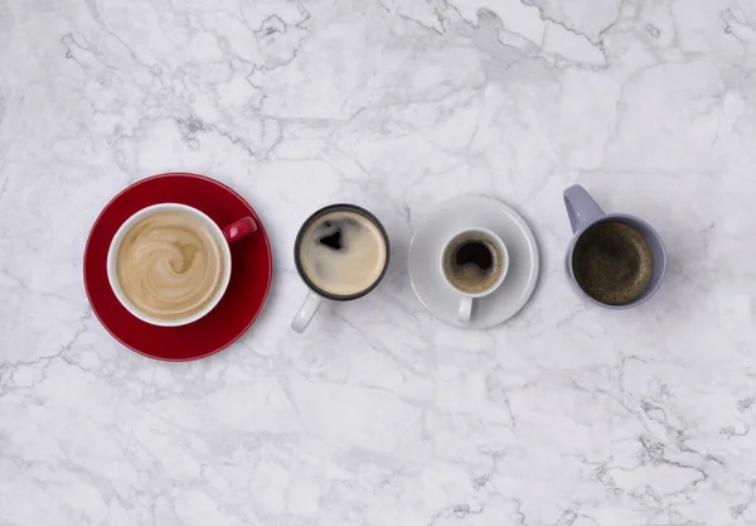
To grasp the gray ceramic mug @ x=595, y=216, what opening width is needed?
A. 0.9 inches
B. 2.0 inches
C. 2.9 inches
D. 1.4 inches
C

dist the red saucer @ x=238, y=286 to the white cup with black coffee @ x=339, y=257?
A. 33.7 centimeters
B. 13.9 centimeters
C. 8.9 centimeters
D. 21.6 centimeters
C

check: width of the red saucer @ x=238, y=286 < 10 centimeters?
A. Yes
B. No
B

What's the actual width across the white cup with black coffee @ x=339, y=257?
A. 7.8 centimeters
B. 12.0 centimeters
A

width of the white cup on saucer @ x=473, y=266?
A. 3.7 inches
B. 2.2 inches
B

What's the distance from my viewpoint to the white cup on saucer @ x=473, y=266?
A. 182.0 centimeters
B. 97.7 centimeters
B

